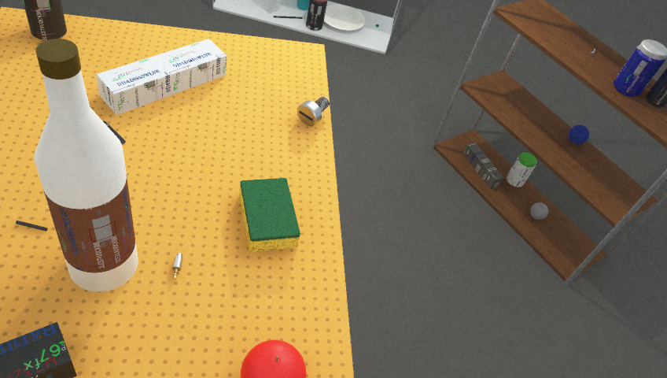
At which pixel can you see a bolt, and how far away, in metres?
(312, 110), 0.855 metres

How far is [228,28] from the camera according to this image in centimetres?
229.4

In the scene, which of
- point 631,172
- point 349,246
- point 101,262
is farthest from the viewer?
point 631,172

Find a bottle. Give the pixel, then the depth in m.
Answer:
(83,177), 0.501 m

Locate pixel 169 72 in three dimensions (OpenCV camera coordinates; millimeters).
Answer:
(-245, -174, 844)

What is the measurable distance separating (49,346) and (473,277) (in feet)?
4.403

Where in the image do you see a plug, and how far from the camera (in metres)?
(177, 264), 0.668 metres

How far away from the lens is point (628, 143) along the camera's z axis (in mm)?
2271

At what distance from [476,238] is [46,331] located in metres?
1.440

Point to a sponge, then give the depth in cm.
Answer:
(268, 214), 71.6 cm

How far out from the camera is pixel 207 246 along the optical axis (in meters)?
0.703

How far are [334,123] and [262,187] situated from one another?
1.314 metres

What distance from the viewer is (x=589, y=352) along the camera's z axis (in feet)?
5.223

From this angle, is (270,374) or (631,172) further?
(631,172)

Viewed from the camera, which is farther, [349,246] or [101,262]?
[349,246]

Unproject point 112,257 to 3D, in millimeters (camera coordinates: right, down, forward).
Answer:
(-236, 73, 601)

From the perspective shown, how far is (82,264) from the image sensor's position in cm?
59.6

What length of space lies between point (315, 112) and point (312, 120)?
0.054ft

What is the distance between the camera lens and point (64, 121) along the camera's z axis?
0.475m

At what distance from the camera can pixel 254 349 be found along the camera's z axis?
0.573 metres

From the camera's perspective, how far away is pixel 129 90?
31.83 inches
